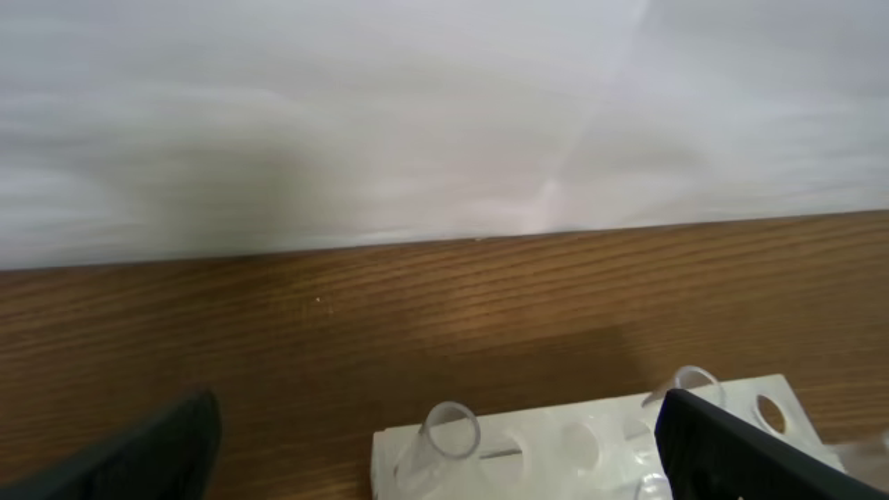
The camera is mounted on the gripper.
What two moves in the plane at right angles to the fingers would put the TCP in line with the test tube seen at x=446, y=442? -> 0.2 cm right and 5.9 cm down.
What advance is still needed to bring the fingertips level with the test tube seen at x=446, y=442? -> 4.4 cm.
